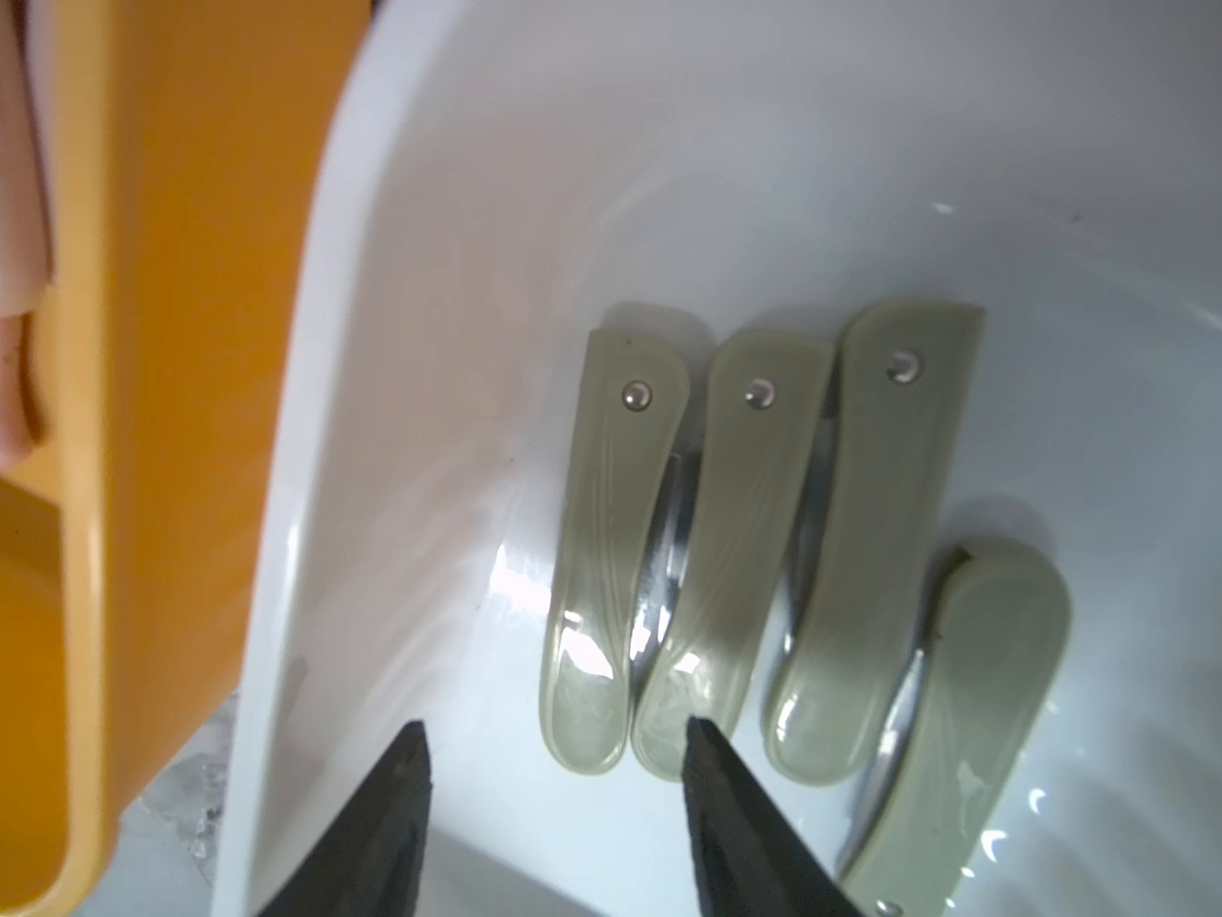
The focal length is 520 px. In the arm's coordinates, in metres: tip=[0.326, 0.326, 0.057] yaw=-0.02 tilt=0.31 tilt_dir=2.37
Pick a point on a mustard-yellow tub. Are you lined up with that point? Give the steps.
Mustard-yellow tub: at (170, 318)
Spot straight below the gripper: (587, 667)
Error right in the image: about -0.044 m
Error up in the image: about 0.072 m
Image right, in the arm's axes = (cos(yaw), sin(yaw)) = (cos(-0.02), sin(-0.02)) = (1.000, -0.020)
Image up, in the arm's axes = (-sin(yaw), cos(yaw)) = (0.020, 1.000)
Move = error right * image right + error up * image up = -0.044 * (1.000, -0.020) + 0.072 * (0.020, 1.000) = (-0.043, 0.073) m
New position = tip + move = (0.326, 0.326) + (-0.043, 0.073) = (0.283, 0.399) m
Length of the move = sqrt((-0.043)^2 + 0.073^2) = 0.085 m
Lined up (within 0.02 m)? 0.085 >= 0.02, so no
